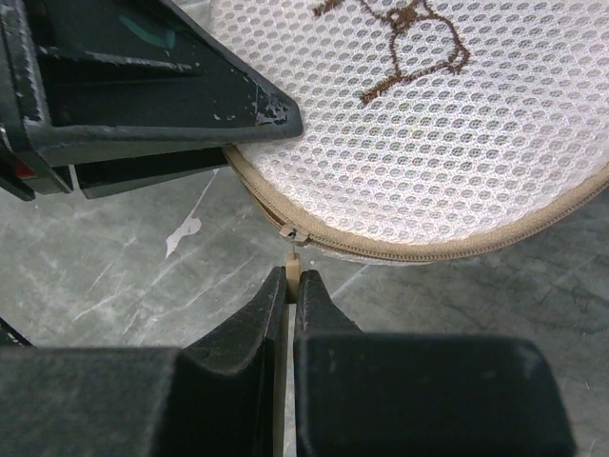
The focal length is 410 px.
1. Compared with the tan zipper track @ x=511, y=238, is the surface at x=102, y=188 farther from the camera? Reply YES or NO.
YES
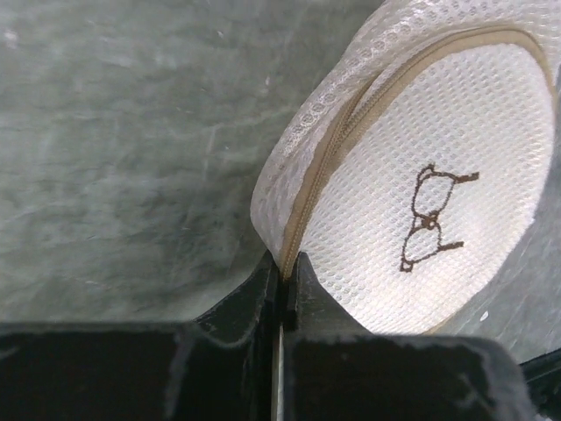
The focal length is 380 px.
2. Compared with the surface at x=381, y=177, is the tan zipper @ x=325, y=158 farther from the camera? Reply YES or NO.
NO
